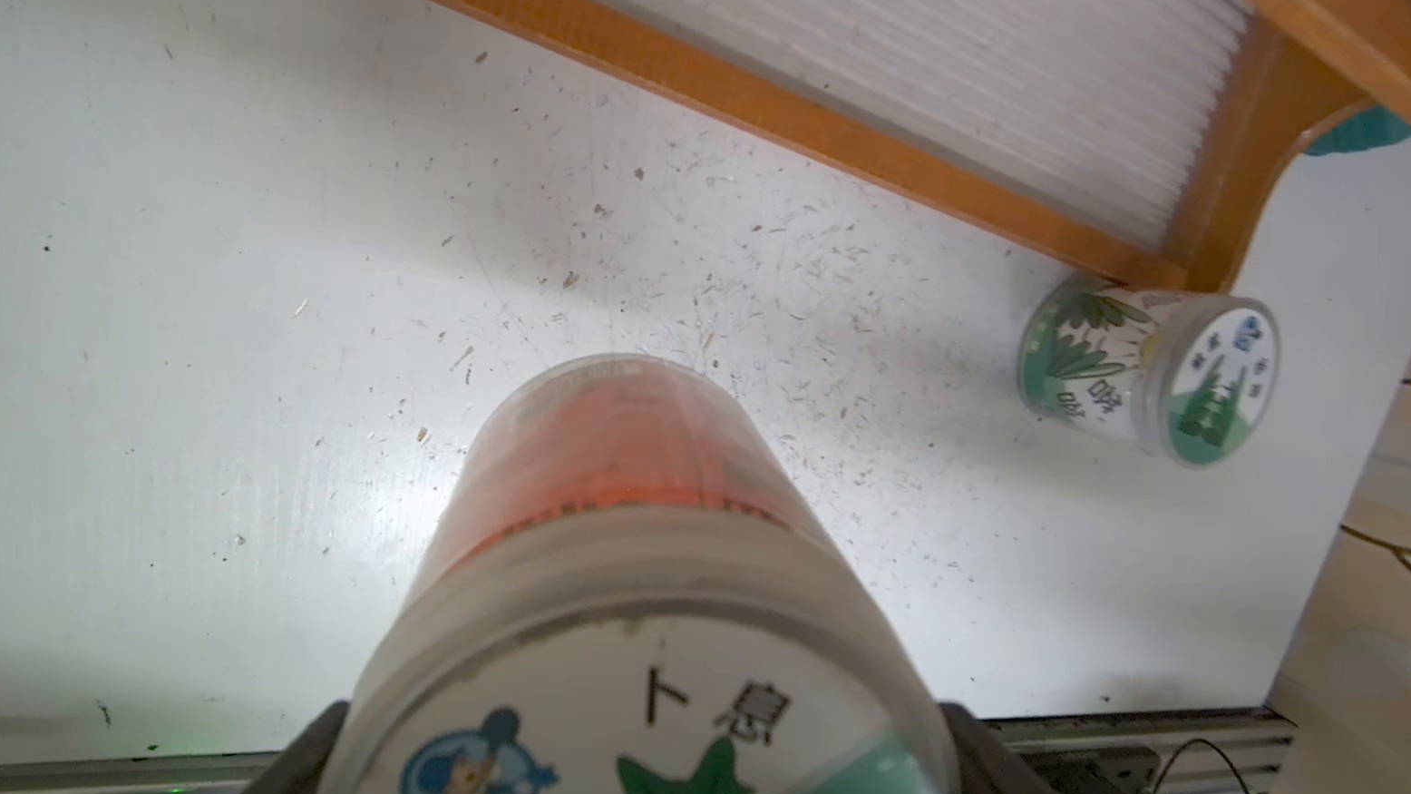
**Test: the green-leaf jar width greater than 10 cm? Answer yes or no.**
No

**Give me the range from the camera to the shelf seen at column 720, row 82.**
Somewhere near 26.7 cm.

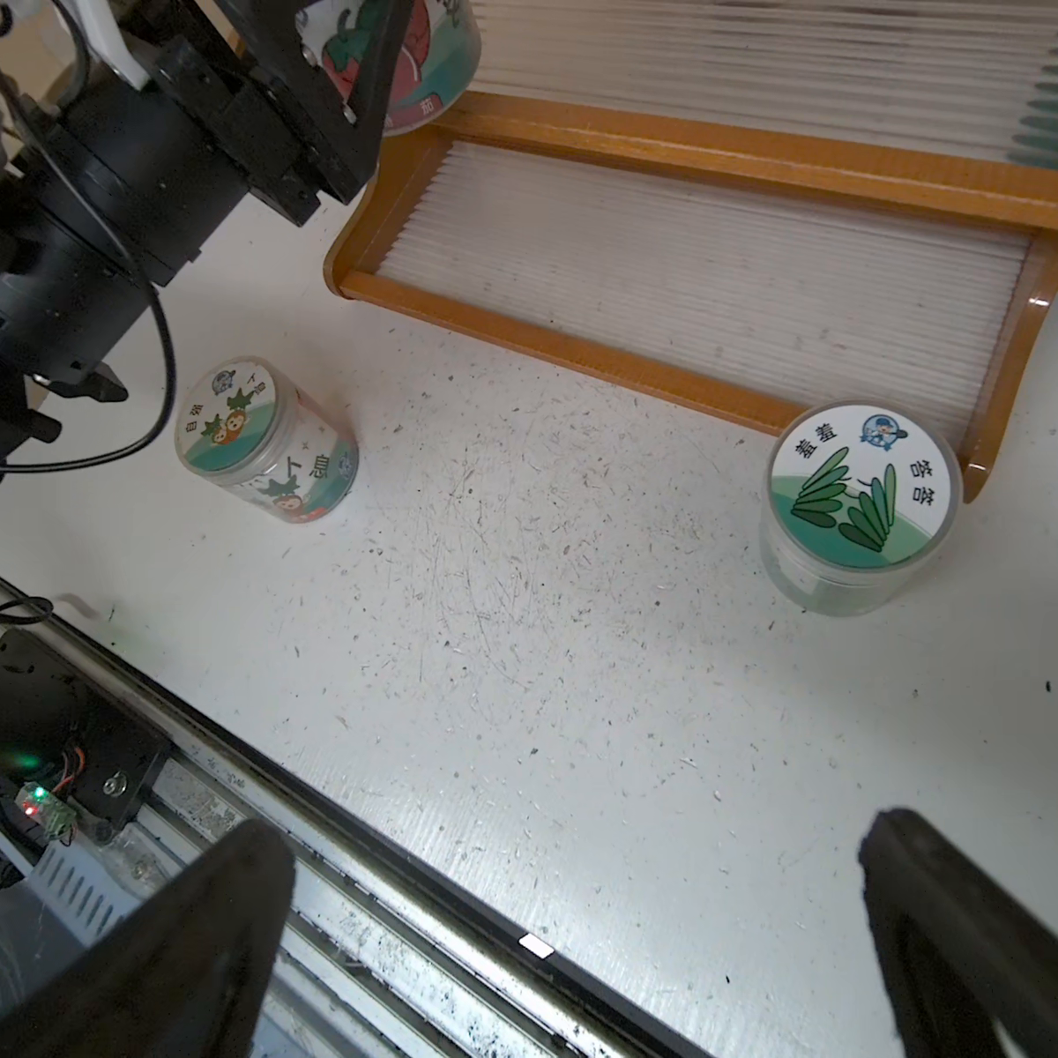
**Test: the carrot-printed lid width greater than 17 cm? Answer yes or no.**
No

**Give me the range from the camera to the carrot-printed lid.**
Somewhere near 38.1 cm.

